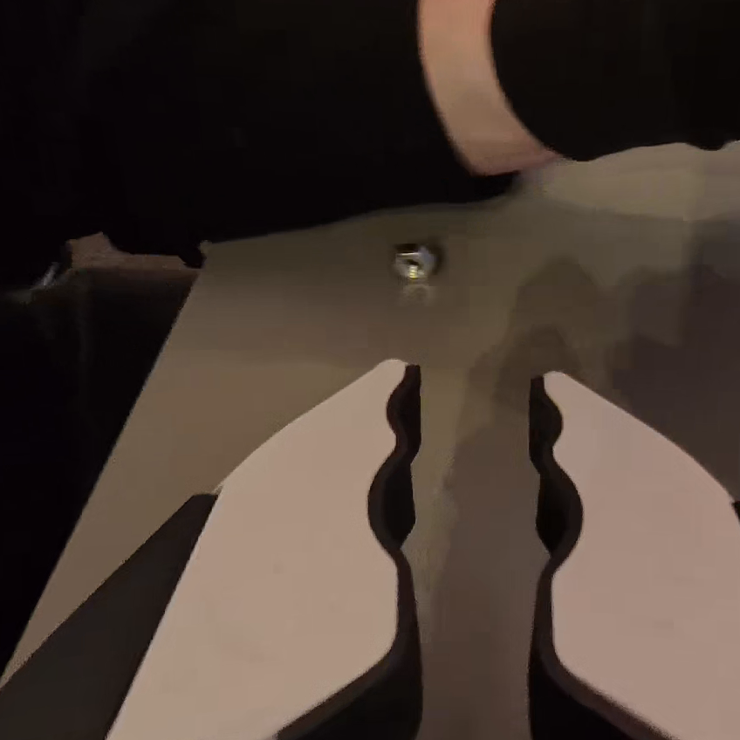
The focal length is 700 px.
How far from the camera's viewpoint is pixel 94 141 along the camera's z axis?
0.270 meters

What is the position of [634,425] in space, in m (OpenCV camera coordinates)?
(0.042, 0.009, 0.104)

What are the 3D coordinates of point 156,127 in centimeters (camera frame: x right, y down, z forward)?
(-6.9, -8.0, 25.8)

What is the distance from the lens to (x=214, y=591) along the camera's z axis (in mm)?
82

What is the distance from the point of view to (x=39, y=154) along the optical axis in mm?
276

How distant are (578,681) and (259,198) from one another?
0.223 meters

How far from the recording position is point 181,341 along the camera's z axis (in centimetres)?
27.5

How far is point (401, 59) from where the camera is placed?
0.208 metres

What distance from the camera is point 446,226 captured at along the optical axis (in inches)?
10.46

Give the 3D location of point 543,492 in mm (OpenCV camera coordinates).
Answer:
(27, 19, 102)

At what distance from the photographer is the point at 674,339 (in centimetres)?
20.8

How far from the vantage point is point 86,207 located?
0.288m

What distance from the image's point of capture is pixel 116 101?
259 millimetres
